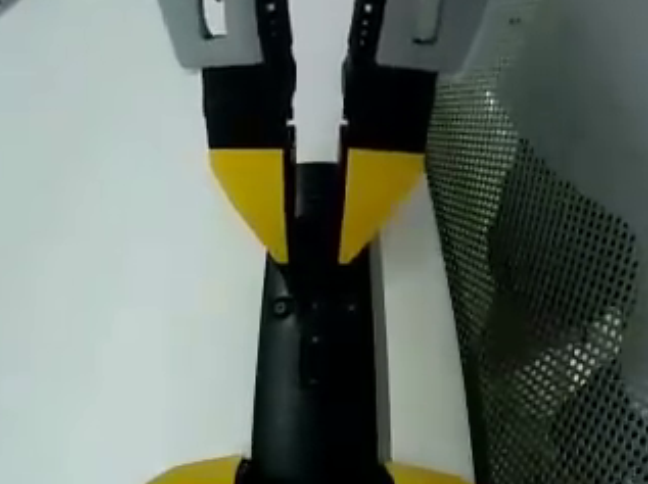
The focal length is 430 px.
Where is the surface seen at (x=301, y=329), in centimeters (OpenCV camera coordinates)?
(-0.7, 2.8, 13.8)

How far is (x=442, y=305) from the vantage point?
15.6 cm

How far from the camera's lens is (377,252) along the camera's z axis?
16.8cm

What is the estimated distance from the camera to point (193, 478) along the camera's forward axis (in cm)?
8.5

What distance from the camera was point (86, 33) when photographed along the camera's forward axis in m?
0.284

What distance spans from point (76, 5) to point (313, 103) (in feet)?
1.004

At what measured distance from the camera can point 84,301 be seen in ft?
0.501

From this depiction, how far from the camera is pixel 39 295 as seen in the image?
153 mm

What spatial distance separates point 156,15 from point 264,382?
0.301 metres

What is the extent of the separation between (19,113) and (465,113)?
27.7 cm

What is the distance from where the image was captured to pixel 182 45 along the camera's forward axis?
0.318 feet

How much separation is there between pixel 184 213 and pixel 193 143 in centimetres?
4.4

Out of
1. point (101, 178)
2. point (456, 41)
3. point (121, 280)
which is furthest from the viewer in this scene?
point (101, 178)

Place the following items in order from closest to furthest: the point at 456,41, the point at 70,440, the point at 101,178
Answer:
the point at 456,41 < the point at 70,440 < the point at 101,178

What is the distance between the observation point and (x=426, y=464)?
0.402ft

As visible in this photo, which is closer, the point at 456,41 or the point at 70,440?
the point at 456,41

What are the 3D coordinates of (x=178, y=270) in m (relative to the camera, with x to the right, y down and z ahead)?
(-0.057, 0.011, 0.162)

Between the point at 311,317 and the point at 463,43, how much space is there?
0.095 metres

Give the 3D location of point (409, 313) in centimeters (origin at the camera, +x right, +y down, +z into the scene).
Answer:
(3.1, 2.6, 15.4)

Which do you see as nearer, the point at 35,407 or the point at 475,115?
the point at 35,407

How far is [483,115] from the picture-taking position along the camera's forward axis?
20.1cm

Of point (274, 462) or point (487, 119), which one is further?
point (487, 119)

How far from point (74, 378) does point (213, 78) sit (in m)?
0.116
